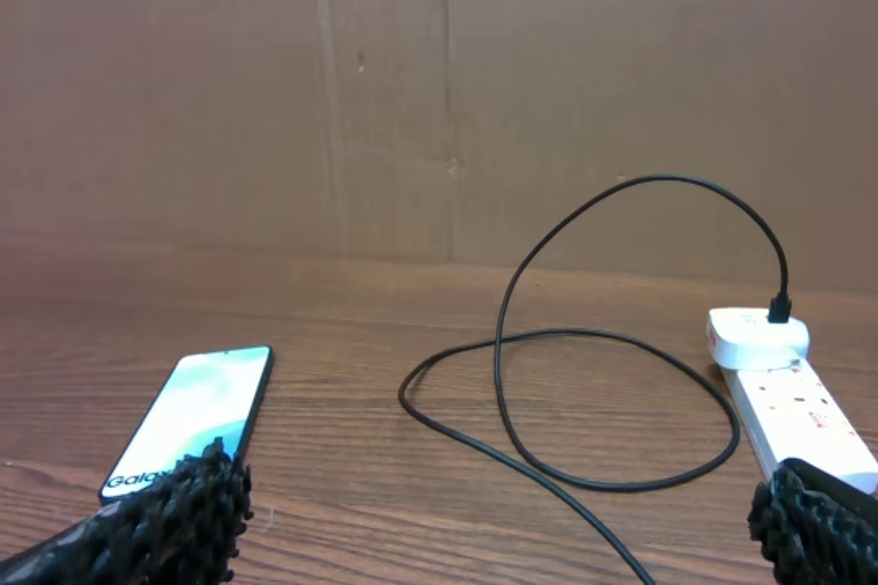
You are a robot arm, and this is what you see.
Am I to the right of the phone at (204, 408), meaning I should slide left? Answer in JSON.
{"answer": true}
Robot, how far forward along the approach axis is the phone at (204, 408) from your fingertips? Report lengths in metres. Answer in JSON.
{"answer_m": 0.237}
